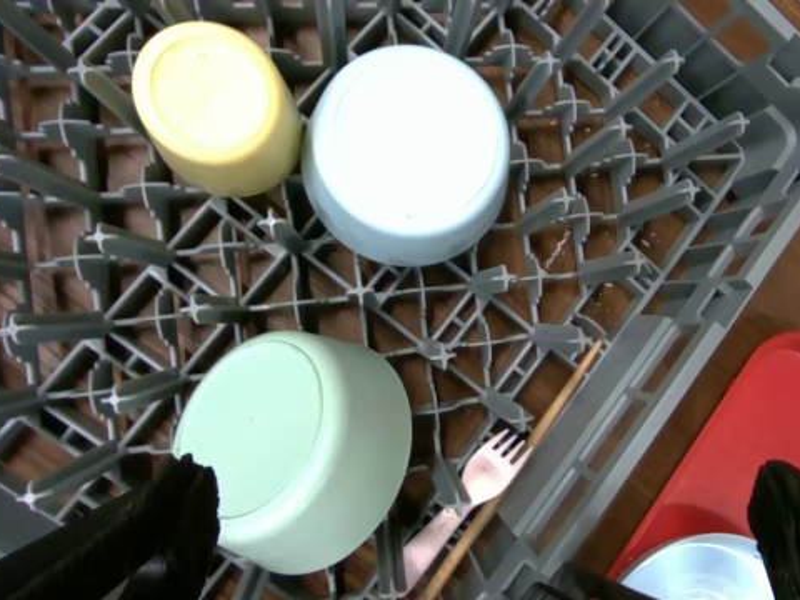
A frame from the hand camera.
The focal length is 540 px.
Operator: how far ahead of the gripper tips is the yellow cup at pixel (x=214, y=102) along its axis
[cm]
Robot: 16.2 cm
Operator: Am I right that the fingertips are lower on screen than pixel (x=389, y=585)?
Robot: No
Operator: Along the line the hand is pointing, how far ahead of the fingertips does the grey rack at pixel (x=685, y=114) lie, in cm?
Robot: 33.8 cm
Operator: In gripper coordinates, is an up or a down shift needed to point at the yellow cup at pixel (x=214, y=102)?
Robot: Up
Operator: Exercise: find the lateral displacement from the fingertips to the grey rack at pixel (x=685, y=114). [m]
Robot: Right by 0.146 m
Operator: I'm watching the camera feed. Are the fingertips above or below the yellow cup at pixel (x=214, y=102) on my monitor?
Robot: Below
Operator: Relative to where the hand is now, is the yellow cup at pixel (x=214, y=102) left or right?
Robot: Left
